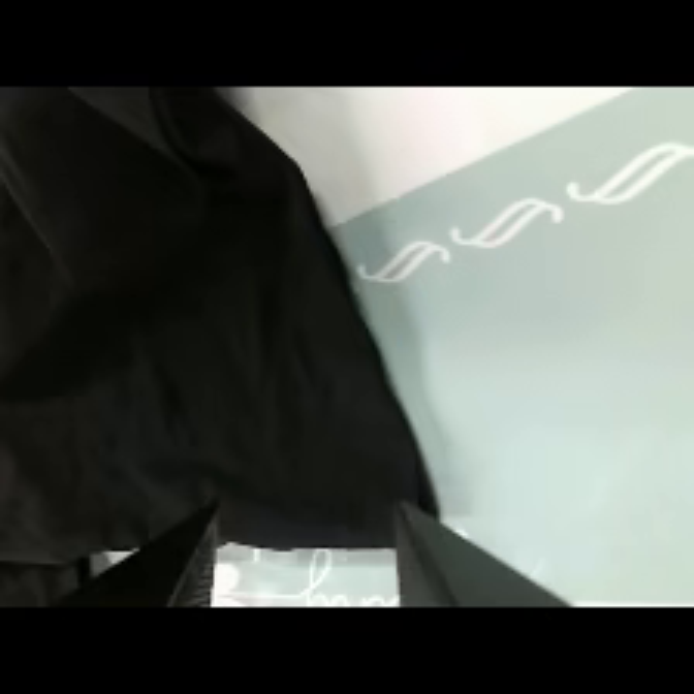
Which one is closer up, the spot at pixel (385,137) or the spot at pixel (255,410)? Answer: spot at pixel (385,137)
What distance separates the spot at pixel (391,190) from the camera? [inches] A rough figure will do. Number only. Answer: 9
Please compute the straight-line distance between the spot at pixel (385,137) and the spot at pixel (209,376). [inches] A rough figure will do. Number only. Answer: 5
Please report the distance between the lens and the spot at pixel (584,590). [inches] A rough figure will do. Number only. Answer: 9
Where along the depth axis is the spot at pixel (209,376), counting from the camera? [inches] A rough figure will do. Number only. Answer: 11
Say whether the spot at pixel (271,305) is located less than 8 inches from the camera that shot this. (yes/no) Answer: no
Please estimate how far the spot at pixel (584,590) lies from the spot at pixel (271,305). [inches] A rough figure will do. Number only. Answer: 6
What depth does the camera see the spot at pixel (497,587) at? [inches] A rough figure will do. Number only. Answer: 5
